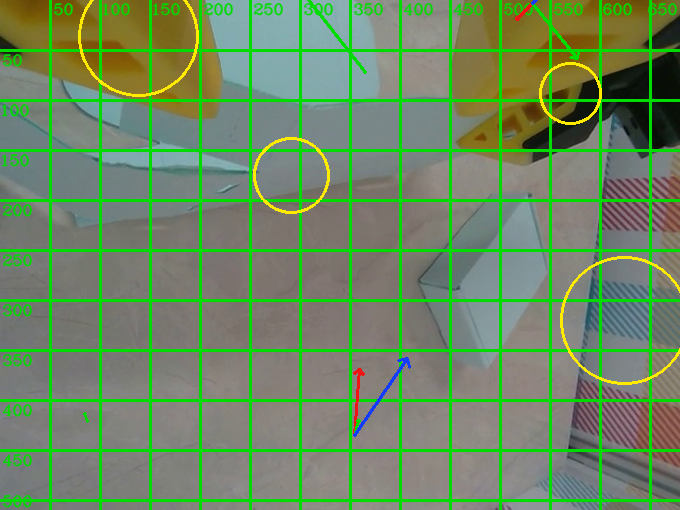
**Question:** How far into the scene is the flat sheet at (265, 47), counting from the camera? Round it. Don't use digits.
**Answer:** Twenty-six centimetres

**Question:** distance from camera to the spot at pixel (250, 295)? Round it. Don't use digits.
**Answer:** Twenty-seven centimetres

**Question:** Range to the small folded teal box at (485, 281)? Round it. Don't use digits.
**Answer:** Thirty-eight centimetres

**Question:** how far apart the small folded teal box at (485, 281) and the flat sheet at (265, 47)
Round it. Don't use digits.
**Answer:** Twenty-six centimetres

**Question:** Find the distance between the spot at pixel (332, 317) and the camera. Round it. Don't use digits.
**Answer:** Thirty-two centimetres

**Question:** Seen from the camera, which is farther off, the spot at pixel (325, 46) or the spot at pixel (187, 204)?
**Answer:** The spot at pixel (325, 46)

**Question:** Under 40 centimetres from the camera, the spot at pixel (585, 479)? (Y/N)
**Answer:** N

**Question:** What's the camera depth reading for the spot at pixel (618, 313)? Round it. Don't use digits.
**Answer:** Sixty-nine centimetres

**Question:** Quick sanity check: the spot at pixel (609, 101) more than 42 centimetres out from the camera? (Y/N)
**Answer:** N

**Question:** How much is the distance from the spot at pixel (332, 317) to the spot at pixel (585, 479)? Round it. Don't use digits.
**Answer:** Fifty-seven centimetres

